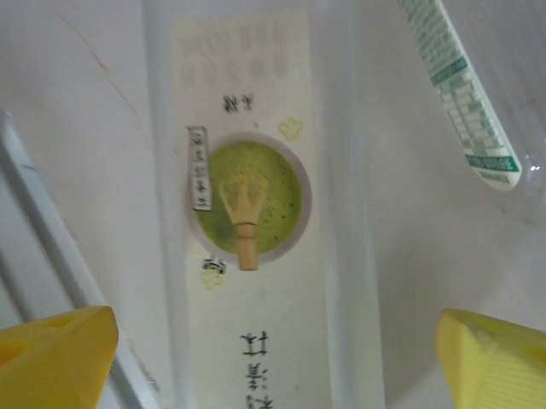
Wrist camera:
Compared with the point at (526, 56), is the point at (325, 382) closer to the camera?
Yes

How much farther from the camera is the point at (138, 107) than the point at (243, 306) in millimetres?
I'd say 60 mm.

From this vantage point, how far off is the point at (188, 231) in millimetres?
It's roughly 81 mm from the lens.

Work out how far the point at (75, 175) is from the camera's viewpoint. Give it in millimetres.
Roughly 148 mm.

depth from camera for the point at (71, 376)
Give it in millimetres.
Around 75 mm.

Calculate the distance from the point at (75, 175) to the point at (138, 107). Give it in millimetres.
Roughly 43 mm.

